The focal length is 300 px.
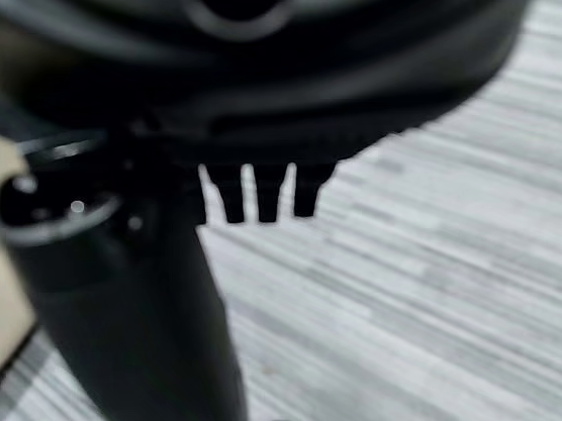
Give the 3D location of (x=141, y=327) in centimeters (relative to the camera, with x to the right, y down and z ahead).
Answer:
(-2.8, 2.3, 5.8)

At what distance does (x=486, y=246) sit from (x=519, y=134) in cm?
28.9

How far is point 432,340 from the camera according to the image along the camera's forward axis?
58.5cm

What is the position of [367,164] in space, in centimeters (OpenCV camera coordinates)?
(20.5, -11.0, 74.7)

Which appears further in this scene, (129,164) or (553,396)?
(553,396)

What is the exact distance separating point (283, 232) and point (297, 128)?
0.65 m

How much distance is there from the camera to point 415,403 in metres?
0.55

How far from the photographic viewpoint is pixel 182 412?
70 millimetres

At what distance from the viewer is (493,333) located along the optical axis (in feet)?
1.90

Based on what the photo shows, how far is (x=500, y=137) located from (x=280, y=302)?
0.63 m

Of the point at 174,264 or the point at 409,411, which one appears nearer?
the point at 174,264

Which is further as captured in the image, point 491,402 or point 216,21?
point 491,402

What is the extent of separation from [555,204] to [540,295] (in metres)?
0.20

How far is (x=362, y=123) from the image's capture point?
0.06 metres

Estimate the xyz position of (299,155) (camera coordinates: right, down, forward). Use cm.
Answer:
(0.4, -1.3, 7.3)

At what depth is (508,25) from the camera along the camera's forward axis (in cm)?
5.7

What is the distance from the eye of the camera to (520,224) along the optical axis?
654mm

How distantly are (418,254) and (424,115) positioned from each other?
2.145 feet

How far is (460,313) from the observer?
59.9 centimetres

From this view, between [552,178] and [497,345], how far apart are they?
1.255ft

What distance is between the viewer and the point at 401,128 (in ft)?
0.22
